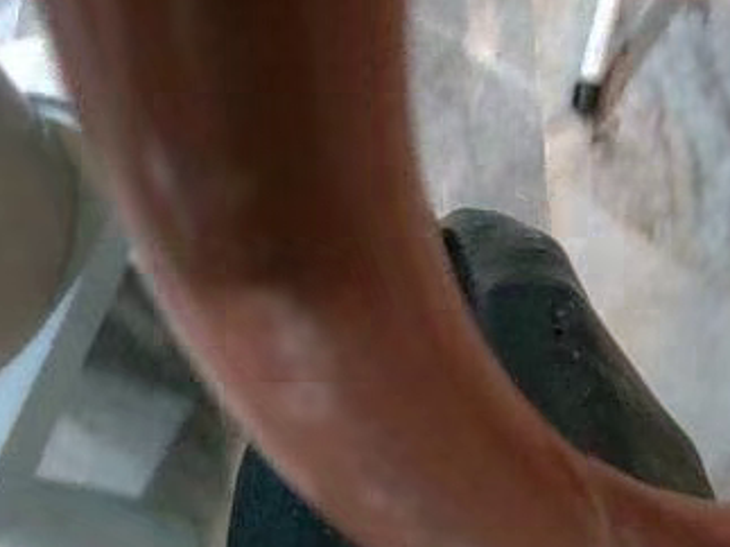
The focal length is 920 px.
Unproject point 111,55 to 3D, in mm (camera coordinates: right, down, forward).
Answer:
(-22, -19, 77)

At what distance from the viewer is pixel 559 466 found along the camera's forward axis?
6.5 cm

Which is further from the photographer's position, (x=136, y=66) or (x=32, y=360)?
(x=32, y=360)

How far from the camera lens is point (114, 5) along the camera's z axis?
0.253 feet

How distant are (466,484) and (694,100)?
818 mm

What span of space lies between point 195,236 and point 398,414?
0.90 inches

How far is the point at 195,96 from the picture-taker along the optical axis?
0.076 meters

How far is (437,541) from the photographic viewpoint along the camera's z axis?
2.49 inches

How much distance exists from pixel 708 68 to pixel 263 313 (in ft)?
2.730

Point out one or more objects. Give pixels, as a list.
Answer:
- orange-red wire hanger (236,114)

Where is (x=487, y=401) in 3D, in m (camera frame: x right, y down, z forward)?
(0.009, 0.009, 0.068)

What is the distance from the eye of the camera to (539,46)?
85.5 centimetres

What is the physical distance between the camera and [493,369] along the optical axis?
7.1 centimetres

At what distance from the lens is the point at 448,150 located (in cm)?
83.5

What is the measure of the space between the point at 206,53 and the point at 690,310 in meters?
0.733

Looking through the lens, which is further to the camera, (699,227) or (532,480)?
(699,227)

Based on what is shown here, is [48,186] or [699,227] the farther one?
[699,227]

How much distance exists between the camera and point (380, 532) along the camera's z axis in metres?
0.066
